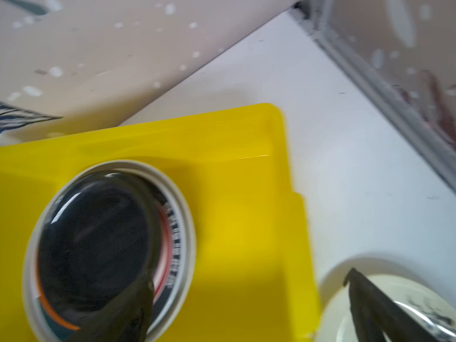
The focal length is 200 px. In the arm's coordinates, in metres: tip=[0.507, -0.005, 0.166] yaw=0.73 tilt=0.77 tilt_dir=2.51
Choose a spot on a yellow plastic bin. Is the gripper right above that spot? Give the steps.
Yellow plastic bin: pixel (239, 228)
Spot straight below the gripper: (275, 251)
Gap right in the image ≈ -0.044 m
Gap up in the image ≈ 0.024 m
Image right, in the arm's axes = (cos(yaw), sin(yaw)) = (cos(0.73), sin(0.73)) = (0.745, 0.667)
Image up, in the arm's axes = (-sin(yaw), cos(yaw)) = (-0.667, 0.745)
Move = gap right × image right + gap up × image up = -0.044 × (0.745, 0.667) + 0.024 × (-0.667, 0.745) = (-0.049, -0.011) m
Goal = tip + move = (0.507, -0.005) + (-0.049, -0.011) = (0.458, -0.016) m
Distance to move = √((-0.049)² + (-0.011)²) = 0.050 m
Lined up (within 0.02 m)? 0.050 ≥ 0.02, so no
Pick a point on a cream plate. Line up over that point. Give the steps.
Cream plate: pixel (333, 313)
Spot straight below the gripper: (275, 251)
Gap right in the image ≈ 0.058 m
Gap up in the image ≈ -0.058 m
Image right, in the arm's axes = (cos(yaw), sin(yaw)) = (cos(0.73), sin(0.73)) = (0.745, 0.667)
Image up, in the arm's axes = (-sin(yaw), cos(yaw)) = (-0.667, 0.745)
Move = gap right × image right + gap up × image up = 0.058 × (0.745, 0.667) + (-0.058) × (-0.667, 0.745) = (0.082, -0.005) m
Goal = tip + move = (0.507, -0.005) + (0.082, -0.005) = (0.589, -0.010) m
Distance to move = √(0.082² + (-0.005)²) = 0.082 m
Lined up already (within 0.02 m)? 0.082 ≥ 0.02, so no
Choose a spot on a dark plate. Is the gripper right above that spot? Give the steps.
Dark plate: pixel (95, 246)
Spot straight below the gripper: (275, 251)
Gap right in the image ≈ -0.203 m
Gap up in the image ≈ 0.007 m
Image right, in the arm's axes = (cos(yaw), sin(yaw)) = (cos(0.73), sin(0.73)) = (0.745, 0.667)
Image up, in the arm's axes = (-sin(yaw), cos(yaw)) = (-0.667, 0.745)
Move = gap right × image right + gap up × image up = -0.203 × (0.745, 0.667) + 0.007 × (-0.667, 0.745) = (-0.156, -0.130) m
Goal = tip + move = (0.507, -0.005) + (-0.156, -0.130) = (0.351, -0.135) m
Distance to move = √((-0.156)² + (-0.130)²) = 0.203 m
Lined up (within 0.02 m)? 0.203 ≥ 0.02, so no
